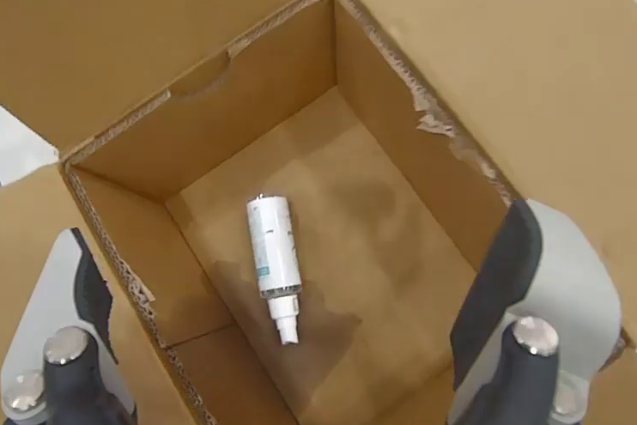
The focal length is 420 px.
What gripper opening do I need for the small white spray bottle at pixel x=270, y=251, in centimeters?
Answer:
Looks like 3.8cm.
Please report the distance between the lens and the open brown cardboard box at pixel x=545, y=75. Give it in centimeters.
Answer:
Around 24.2cm.
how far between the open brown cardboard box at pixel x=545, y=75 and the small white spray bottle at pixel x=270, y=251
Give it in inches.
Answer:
Straight line: 9.9in.
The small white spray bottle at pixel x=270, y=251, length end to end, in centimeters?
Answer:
Around 13.3cm, longest side.
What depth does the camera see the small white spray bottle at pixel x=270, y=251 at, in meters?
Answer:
0.372m from the camera.
